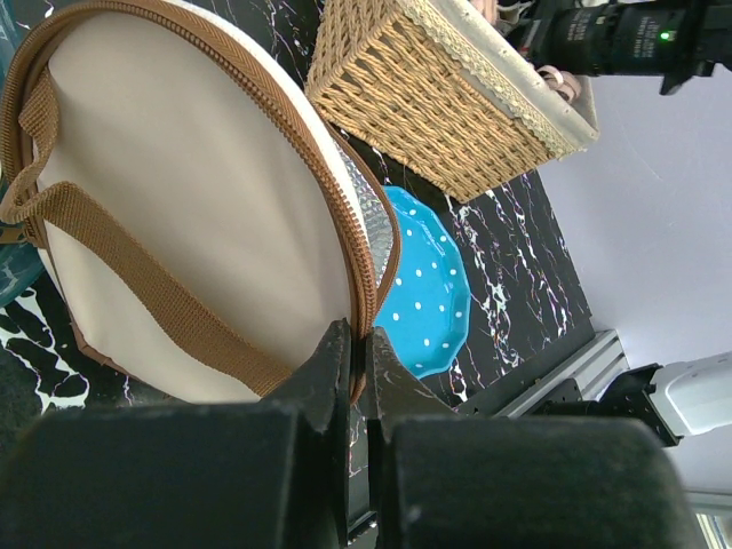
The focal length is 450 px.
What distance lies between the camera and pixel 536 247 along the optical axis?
681mm

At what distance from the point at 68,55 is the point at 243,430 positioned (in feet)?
0.523

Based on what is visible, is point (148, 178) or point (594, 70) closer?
point (148, 178)

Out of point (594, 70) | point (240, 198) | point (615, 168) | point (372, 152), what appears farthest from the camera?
point (615, 168)

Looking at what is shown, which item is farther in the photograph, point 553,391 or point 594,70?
point 553,391

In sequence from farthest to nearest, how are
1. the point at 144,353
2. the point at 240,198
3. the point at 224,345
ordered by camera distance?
the point at 144,353 > the point at 224,345 > the point at 240,198

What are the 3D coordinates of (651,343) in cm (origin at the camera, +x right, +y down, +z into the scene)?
(47.4, 10.9, 73.8)

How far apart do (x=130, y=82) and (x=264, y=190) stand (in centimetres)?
5.5

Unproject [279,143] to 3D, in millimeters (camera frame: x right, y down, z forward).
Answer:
(-23, -36, 117)

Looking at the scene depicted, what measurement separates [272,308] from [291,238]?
1.08 inches

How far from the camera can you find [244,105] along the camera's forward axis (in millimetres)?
118

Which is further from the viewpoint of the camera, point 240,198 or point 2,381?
point 2,381

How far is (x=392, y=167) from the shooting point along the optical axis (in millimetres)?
514

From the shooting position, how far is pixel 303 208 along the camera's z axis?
123mm

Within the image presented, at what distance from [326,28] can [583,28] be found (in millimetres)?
255

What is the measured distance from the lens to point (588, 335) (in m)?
0.726

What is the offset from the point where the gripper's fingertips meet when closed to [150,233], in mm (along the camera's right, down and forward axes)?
(-75, -35, 7)

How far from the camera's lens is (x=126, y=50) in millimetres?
129

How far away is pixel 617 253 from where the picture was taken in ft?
2.423

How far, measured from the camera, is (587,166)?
74.0 centimetres

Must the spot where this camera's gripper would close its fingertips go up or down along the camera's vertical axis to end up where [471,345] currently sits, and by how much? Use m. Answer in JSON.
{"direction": "down", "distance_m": 0.058}

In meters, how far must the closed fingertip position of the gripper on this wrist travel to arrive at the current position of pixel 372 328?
0.016

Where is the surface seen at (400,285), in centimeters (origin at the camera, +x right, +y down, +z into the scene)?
(3.4, 0.7, 45.3)

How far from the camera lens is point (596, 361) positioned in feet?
2.294

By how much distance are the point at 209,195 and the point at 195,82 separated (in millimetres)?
33

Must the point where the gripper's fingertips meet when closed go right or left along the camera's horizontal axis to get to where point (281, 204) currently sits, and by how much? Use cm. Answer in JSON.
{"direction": "left", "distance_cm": 2.2}

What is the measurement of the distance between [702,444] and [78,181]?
0.894 meters
